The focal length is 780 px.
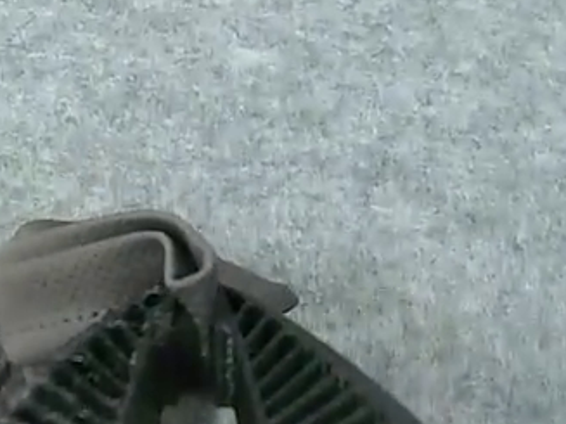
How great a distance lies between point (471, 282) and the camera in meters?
0.182

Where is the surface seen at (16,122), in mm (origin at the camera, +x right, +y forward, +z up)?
(-68, 199, 23)

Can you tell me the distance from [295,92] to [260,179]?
0.027m

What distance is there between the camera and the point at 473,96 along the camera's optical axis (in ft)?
0.669

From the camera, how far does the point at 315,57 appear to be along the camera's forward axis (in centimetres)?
21.0

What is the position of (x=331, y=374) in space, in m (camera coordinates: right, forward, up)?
(0.007, 0.110, -0.023)

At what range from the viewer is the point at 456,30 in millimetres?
214

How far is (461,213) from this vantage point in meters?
0.189

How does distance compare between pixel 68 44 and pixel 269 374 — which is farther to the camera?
pixel 68 44

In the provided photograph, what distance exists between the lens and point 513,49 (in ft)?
0.695

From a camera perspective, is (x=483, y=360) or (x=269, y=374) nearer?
(x=269, y=374)

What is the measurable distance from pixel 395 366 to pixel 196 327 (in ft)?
0.204

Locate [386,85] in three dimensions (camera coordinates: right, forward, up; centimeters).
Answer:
(2.7, 20.6, 3.3)

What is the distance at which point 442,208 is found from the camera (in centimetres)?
19.0

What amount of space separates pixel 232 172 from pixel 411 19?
6.8 centimetres

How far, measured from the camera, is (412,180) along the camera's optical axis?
193 mm

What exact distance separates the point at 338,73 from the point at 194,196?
0.170ft

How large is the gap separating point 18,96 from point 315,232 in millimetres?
86

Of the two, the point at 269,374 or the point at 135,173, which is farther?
the point at 135,173

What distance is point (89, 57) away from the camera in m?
0.210

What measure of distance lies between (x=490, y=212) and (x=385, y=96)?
1.60 inches
